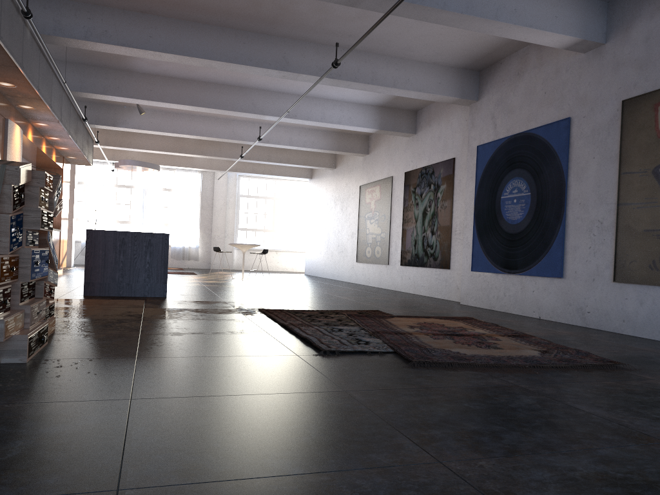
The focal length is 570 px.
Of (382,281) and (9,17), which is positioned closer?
(9,17)

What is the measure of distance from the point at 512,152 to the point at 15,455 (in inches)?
312

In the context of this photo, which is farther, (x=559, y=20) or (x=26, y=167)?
(x=559, y=20)

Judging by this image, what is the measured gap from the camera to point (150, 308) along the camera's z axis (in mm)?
6935

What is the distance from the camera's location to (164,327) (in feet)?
17.6

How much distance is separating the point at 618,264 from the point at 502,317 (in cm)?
176

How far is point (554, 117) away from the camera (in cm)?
779

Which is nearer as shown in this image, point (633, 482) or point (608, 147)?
point (633, 482)

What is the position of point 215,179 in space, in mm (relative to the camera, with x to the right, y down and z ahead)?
(-5362, -3109, 22051)

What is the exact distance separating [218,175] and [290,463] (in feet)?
69.1

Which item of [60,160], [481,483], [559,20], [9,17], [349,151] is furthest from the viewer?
[349,151]

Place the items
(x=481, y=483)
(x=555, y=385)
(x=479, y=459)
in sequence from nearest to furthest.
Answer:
(x=481, y=483), (x=479, y=459), (x=555, y=385)

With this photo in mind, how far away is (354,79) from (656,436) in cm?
744

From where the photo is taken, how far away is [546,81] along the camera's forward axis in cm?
797

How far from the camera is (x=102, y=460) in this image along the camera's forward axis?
6.47 ft

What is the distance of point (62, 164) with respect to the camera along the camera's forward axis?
42.6 feet

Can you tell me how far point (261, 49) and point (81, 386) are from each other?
663cm

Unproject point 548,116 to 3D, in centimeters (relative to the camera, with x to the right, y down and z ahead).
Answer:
(269, -198, 791)

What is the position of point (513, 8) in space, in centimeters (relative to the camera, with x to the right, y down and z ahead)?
(181, -287, 650)

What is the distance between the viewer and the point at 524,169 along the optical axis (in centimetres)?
835

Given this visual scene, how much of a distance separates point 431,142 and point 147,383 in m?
9.56

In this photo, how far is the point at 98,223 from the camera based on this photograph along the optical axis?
817 inches

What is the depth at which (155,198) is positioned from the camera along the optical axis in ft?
70.4
